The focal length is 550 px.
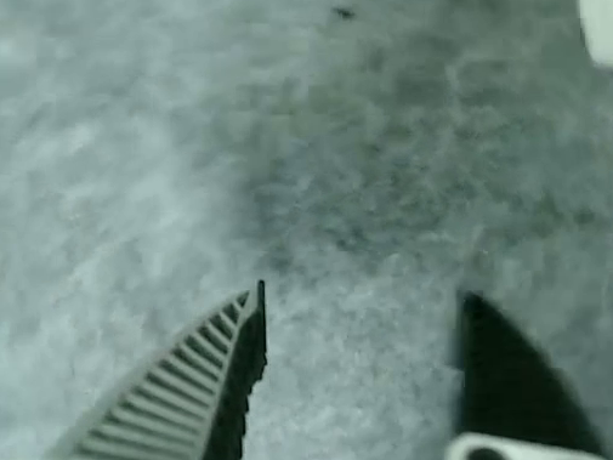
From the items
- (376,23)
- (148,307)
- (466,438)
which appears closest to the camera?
(466,438)

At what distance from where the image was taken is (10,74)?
123mm

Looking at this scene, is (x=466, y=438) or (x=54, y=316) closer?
(x=466, y=438)

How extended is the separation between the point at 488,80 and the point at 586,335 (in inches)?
2.69

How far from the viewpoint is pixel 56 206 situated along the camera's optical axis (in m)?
0.132

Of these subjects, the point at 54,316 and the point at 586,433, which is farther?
the point at 54,316

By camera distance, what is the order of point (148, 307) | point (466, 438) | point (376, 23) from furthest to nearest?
point (148, 307), point (376, 23), point (466, 438)

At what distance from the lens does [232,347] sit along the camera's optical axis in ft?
0.349

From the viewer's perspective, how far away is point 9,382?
14.6 cm

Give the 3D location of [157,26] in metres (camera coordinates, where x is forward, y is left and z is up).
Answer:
(0.119, 0.032, 0.044)

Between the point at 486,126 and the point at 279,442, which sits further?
the point at 279,442

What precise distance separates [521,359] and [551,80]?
62 mm

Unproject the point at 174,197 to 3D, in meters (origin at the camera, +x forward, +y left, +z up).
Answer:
(0.130, 0.031, 0.008)

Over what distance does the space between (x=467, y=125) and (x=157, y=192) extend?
73 mm

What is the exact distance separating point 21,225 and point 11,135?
0.021 metres

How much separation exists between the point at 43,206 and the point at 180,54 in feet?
0.160

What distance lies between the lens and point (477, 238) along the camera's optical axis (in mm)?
129

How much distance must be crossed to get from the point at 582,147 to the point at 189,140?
8.9 cm

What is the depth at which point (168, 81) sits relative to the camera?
0.401ft

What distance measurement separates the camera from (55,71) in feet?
0.403

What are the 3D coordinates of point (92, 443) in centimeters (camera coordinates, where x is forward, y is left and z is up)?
(8.4, 3.1, -3.1)

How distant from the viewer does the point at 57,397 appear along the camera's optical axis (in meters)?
0.147

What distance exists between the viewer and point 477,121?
122mm
